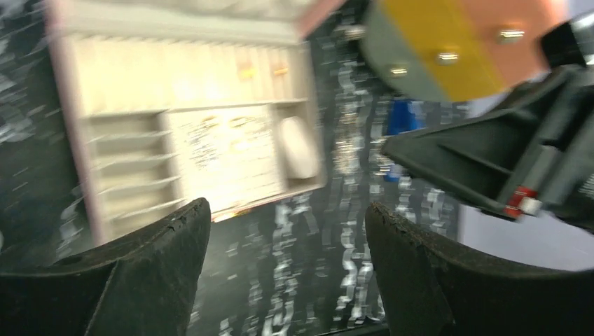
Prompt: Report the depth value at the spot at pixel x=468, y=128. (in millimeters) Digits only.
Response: 203

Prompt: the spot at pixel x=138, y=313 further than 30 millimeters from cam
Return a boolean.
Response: true

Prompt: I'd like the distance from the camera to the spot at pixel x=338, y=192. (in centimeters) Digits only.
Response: 49.0

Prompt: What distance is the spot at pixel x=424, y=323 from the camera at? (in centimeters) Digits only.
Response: 8.3

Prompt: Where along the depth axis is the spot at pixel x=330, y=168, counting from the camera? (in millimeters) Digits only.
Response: 478

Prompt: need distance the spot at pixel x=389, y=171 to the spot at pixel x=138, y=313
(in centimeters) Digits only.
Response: 52.8

